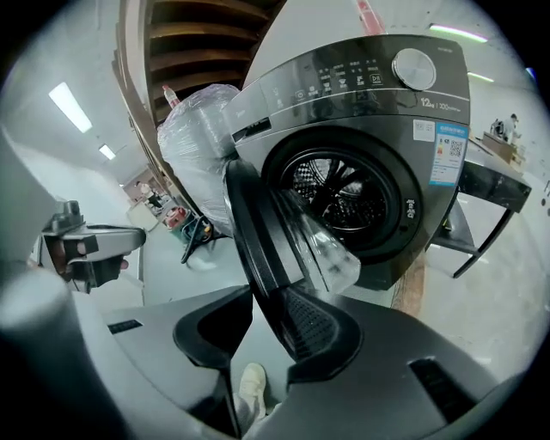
| the point at (339, 159) depth value | 23.9 cm. |
| distance camera to the point at (235, 256) | 102.7 cm. |
| distance from the point at (236, 270) to the point at (235, 256) | 13.3 cm. |
| range to the point at (341, 161) | 24.3 cm. |
